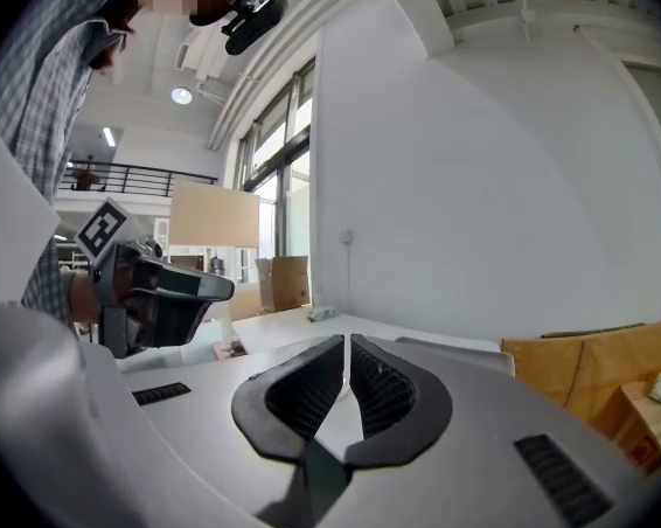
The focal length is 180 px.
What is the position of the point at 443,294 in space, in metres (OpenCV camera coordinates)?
(0.538, 0.157, 0.752)

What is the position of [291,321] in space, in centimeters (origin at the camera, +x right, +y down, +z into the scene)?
(-22.0, 32.5, 97.0)

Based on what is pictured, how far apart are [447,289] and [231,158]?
540.1 centimetres

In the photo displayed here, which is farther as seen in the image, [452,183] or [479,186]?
[452,183]

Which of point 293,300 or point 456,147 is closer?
point 456,147

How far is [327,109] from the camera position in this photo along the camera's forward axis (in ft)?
4.10

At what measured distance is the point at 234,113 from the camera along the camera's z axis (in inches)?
128.31

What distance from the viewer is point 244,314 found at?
188.1cm

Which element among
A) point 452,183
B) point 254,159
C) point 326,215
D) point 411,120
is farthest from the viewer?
point 254,159

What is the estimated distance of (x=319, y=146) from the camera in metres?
1.33

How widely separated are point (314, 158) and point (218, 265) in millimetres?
3270

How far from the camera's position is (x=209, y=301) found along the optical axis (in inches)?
6.75

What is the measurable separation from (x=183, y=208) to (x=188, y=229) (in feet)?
0.70

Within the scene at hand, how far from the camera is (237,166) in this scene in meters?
4.06

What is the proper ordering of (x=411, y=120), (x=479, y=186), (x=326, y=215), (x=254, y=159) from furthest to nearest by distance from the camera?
(x=254, y=159), (x=326, y=215), (x=411, y=120), (x=479, y=186)

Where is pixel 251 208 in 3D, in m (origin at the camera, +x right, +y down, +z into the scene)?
(-0.945, -0.646, 1.962)

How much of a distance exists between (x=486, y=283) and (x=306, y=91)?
3469 millimetres

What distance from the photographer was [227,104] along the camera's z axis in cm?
292.7

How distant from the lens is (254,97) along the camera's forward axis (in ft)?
9.23

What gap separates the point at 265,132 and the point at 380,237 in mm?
3763

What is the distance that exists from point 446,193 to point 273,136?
336.1 centimetres

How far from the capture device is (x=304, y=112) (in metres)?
2.12

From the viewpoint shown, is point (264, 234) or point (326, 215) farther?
point (264, 234)
